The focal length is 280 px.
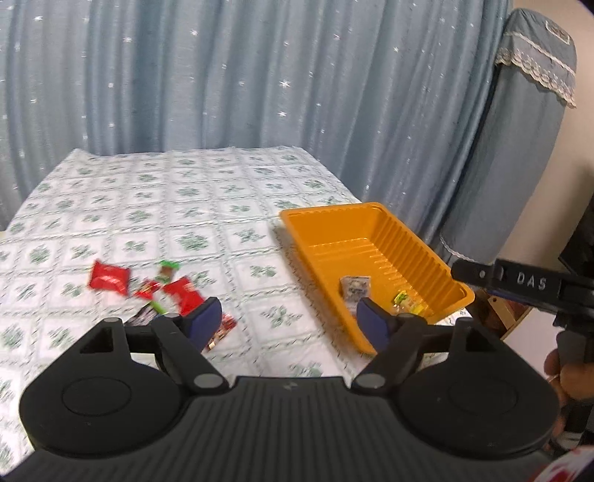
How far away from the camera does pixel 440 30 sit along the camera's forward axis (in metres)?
0.822

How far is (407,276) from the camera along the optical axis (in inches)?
17.49

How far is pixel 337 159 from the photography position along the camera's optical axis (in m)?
1.087

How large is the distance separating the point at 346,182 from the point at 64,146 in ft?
3.547

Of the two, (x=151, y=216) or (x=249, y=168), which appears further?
(x=249, y=168)

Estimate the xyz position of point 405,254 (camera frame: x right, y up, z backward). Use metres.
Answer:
(0.202, -0.034, -0.452)

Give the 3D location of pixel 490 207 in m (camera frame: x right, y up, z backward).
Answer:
(0.938, 0.128, -1.044)

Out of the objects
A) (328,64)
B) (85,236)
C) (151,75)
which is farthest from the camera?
(328,64)

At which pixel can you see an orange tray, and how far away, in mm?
[379, 230], 509 mm

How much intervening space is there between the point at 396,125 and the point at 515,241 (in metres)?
0.953

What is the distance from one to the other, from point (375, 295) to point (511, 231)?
1308 mm

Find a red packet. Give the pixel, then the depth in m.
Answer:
(108, 278), 0.323 m

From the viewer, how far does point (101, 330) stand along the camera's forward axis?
0.077 meters

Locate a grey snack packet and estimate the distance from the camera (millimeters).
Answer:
[355, 287], 383 millimeters

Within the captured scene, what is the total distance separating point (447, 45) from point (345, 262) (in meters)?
1.162

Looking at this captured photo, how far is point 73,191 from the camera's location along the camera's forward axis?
1.667 ft

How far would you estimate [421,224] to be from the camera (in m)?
1.442

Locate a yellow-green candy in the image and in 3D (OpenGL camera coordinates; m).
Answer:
[403, 299], at (0.177, -0.100, -0.399)

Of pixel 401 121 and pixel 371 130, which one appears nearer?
pixel 371 130

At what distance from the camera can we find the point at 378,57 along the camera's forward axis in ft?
2.705

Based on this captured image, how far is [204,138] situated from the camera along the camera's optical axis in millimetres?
802
